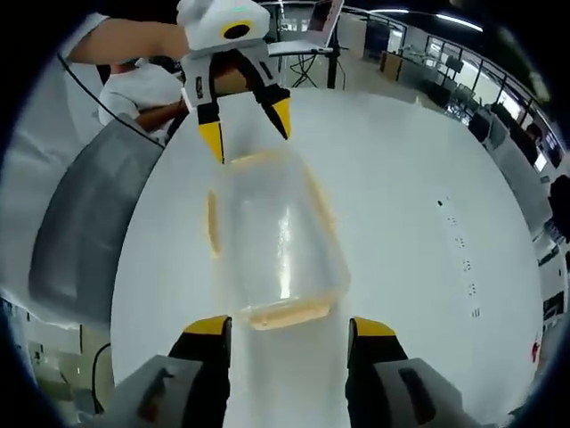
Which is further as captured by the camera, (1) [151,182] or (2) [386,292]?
(1) [151,182]

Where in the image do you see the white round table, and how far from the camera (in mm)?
(419, 232), 236 mm

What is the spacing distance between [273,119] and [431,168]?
1.146 ft

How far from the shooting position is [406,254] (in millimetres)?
221

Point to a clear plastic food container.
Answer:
(272, 245)

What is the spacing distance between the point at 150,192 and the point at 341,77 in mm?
3040

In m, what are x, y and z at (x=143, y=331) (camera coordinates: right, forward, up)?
(-0.202, 0.178, -0.147)

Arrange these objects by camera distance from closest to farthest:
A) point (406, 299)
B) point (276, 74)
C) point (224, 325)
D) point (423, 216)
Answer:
point (224, 325) → point (276, 74) → point (406, 299) → point (423, 216)

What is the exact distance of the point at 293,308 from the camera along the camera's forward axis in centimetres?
19.6

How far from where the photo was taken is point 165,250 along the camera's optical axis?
240mm

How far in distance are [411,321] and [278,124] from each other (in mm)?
292

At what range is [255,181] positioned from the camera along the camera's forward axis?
293 mm

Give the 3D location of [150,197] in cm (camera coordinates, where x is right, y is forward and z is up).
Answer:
(-26.4, 29.4, 5.8)

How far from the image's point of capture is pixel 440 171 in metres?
0.302

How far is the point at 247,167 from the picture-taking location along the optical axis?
31.0cm

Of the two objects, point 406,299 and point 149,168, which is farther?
point 149,168

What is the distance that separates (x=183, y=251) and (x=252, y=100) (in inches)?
18.65

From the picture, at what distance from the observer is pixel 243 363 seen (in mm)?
168

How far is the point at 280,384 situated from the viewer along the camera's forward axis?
0.154m
